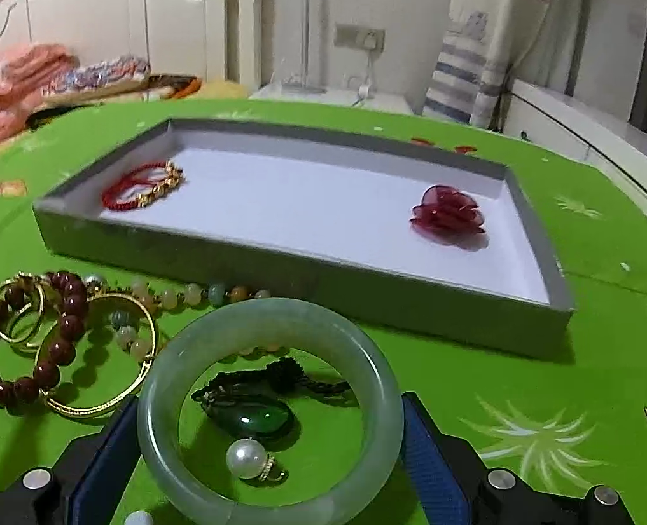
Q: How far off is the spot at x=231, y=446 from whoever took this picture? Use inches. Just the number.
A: 4.5
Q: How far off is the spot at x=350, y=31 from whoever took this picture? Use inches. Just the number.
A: 48.6
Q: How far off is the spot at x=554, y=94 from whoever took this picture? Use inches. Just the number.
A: 27.4
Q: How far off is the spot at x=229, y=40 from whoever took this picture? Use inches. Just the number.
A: 49.6
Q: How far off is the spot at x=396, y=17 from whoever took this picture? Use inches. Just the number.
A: 46.5
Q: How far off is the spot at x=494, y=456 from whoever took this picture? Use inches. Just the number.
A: 5.0
